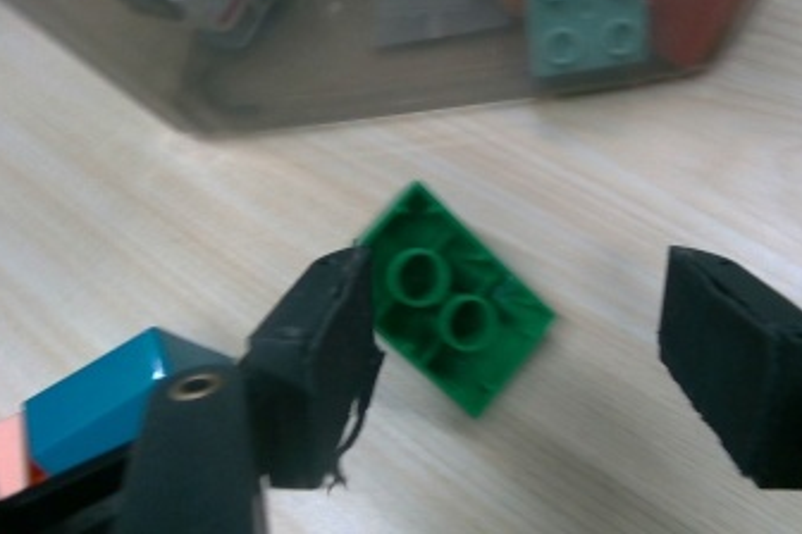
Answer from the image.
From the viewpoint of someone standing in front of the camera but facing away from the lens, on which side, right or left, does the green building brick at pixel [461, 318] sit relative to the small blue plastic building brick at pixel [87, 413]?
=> right
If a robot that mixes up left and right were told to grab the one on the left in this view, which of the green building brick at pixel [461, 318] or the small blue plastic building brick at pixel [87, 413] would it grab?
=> the green building brick
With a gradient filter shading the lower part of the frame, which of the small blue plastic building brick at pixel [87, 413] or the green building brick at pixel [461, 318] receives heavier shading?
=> the small blue plastic building brick
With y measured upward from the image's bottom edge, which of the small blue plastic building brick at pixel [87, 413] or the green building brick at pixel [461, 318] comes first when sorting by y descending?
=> the green building brick
